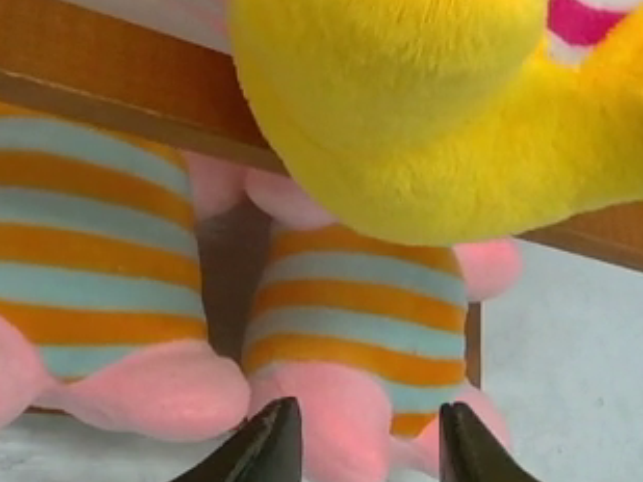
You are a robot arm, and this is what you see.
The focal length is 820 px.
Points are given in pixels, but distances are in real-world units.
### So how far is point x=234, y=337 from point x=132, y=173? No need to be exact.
approximately 7 cm

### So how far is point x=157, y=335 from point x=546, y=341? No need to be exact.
approximately 23 cm

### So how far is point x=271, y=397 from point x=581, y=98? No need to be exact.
approximately 14 cm

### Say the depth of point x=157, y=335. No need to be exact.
approximately 22 cm

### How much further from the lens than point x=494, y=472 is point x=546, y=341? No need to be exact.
approximately 29 cm

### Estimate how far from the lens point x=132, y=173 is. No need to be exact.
approximately 23 cm

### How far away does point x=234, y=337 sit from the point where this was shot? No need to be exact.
approximately 27 cm

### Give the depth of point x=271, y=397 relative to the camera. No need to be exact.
approximately 23 cm

